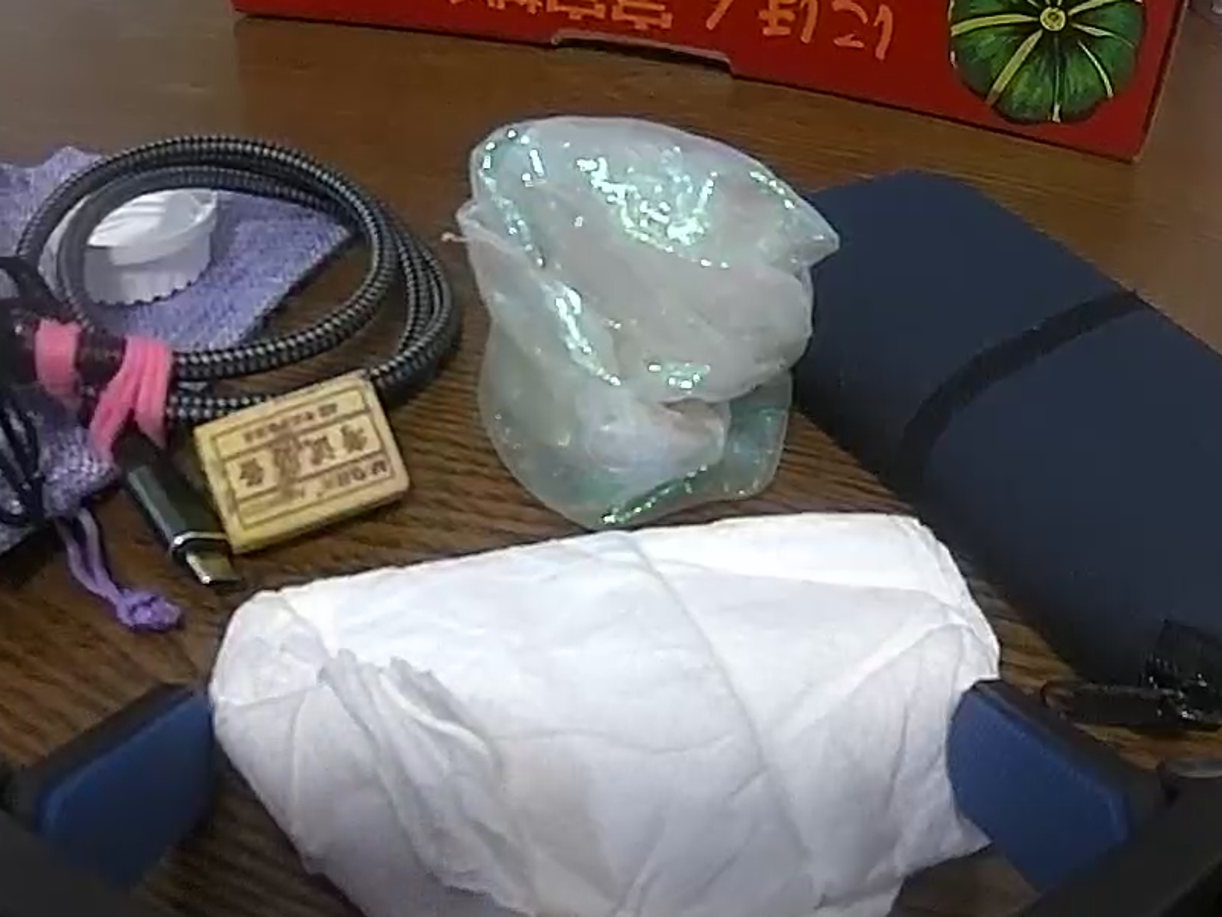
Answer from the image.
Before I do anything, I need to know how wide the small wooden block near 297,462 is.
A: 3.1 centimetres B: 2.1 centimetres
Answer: A
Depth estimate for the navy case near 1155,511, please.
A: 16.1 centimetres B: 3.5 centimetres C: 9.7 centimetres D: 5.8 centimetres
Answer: A
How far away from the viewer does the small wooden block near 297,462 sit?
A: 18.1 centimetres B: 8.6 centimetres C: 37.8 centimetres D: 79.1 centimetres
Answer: A
